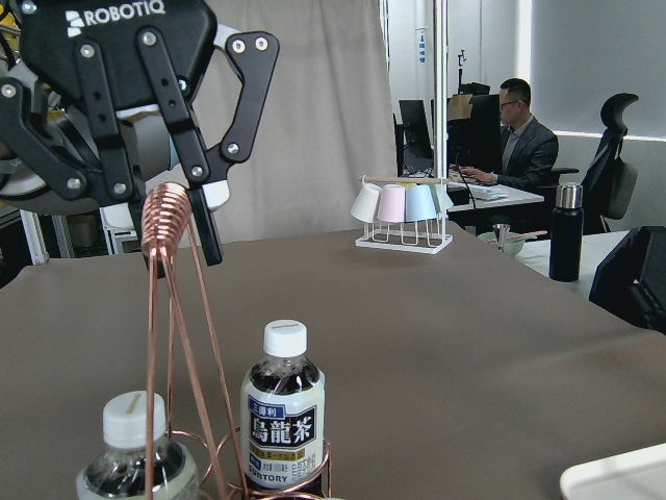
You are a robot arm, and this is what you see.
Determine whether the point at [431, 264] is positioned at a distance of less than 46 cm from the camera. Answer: No
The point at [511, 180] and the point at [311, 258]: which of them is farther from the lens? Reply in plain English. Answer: That's the point at [511, 180].
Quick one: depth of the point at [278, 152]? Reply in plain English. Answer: The camera is 196.3 cm from the point at [278, 152].
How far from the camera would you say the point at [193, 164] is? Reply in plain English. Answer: It's 21.4 cm away.
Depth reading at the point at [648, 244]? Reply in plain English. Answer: It's 88.2 cm away.
